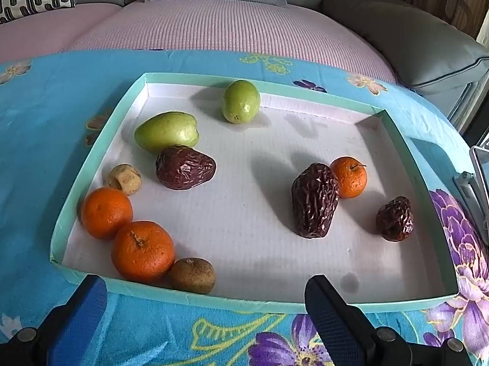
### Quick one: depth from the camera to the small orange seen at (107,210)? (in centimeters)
roughly 17.0 cm

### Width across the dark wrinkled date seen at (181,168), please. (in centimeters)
roughly 4.5 cm

